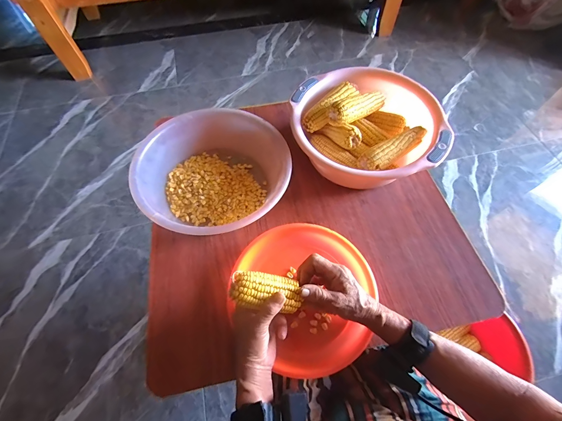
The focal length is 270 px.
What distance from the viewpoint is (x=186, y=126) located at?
56.5 centimetres

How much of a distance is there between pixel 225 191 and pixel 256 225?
0.309 feet

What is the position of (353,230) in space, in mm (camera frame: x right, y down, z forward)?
(141, 39, 528)

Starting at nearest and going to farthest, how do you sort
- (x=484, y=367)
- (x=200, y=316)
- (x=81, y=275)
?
(x=484, y=367) < (x=200, y=316) < (x=81, y=275)

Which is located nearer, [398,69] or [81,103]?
[81,103]

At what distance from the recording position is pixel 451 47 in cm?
224.2

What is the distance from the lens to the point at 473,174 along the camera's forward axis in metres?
1.345

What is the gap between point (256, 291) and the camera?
14.72 inches

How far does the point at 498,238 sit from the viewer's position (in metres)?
1.151

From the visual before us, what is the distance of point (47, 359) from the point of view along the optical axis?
31.56 inches

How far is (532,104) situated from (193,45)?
7.924 feet

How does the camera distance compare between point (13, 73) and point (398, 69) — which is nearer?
point (13, 73)

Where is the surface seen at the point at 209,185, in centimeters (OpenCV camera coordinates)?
(-14.4, -5.0, 55.3)

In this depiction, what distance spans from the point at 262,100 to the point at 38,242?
1.156m

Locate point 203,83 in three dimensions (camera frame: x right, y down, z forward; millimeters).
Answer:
(-420, -690, 1489)

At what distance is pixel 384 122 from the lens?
606mm

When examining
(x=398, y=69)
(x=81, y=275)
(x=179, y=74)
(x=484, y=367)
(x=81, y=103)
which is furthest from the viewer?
(x=398, y=69)

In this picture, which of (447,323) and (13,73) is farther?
(13,73)

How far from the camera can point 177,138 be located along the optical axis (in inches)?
22.69

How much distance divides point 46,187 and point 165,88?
0.736m

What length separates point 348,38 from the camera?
1.860m

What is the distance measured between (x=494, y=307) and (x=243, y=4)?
209.5 cm

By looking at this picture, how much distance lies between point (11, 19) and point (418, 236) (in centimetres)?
272.5
